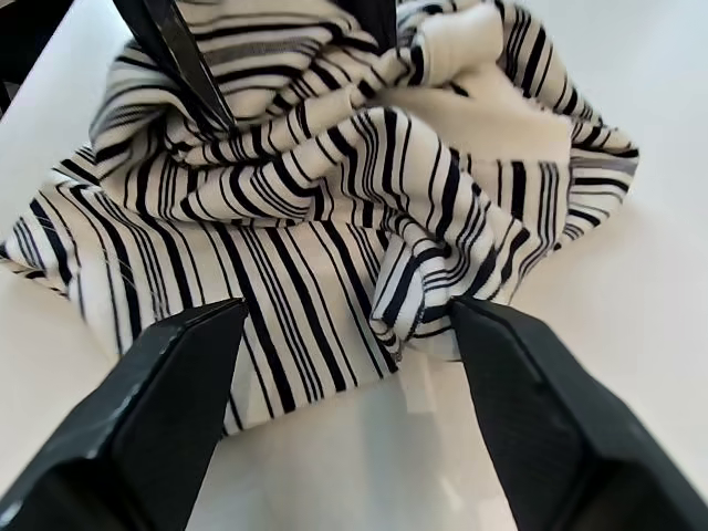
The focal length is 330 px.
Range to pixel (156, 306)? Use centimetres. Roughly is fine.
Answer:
About 13 cm.
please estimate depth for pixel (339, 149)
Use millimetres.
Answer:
About 113 mm.
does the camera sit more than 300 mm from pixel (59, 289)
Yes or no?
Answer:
No.
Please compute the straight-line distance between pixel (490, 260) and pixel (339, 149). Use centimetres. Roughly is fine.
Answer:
About 6 cm.
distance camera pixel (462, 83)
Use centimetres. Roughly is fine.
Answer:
About 11 cm.
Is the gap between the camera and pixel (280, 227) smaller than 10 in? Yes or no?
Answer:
Yes.
